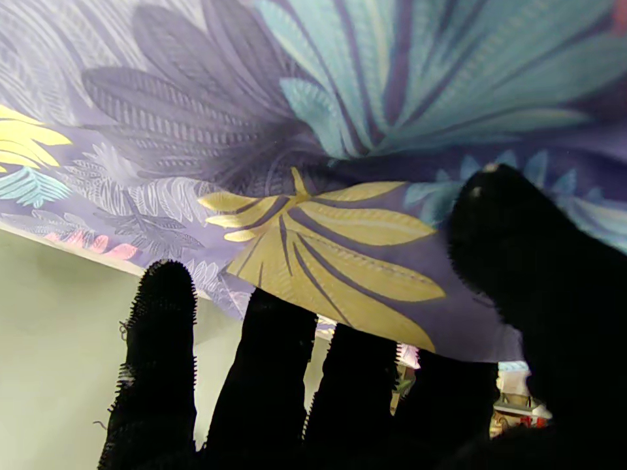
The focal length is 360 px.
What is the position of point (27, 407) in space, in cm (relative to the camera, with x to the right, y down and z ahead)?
(-32.1, 19.3, 39.8)

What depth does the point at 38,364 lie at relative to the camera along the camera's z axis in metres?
0.411

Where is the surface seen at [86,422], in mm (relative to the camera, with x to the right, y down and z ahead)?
(-297, 246, 466)

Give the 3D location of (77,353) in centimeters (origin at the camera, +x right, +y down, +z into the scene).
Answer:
(-29.9, 15.0, 45.2)

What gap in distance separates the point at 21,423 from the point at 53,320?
11.3cm

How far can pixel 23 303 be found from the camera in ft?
1.335

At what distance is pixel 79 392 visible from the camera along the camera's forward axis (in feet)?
1.493

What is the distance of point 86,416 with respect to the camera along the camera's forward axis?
0.466 meters

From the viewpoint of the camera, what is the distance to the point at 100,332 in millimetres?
482

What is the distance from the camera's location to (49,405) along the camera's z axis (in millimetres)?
420

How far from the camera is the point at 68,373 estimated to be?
1.449 feet

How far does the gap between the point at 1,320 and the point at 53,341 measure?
0.192 ft

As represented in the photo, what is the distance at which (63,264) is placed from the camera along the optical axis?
0.444m

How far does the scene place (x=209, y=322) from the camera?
0.636m
